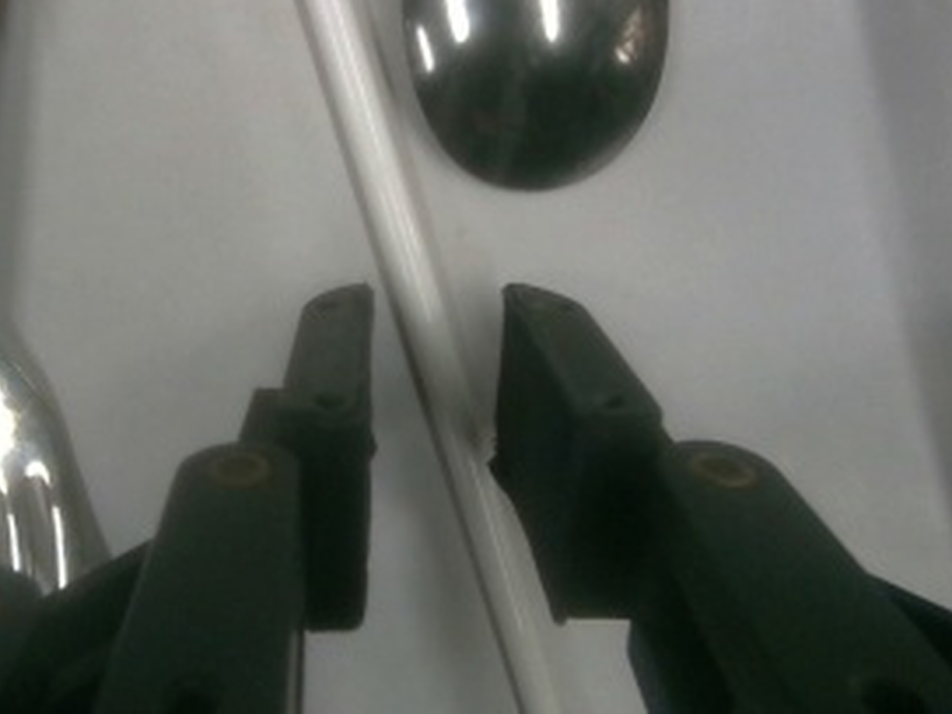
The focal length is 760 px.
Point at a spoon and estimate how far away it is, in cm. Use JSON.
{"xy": [537, 22], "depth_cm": 10.3}
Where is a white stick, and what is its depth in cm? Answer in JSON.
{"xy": [383, 204], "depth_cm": 11.2}
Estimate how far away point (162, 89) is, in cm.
11.0
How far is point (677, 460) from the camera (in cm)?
6.8
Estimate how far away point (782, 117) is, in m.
0.115
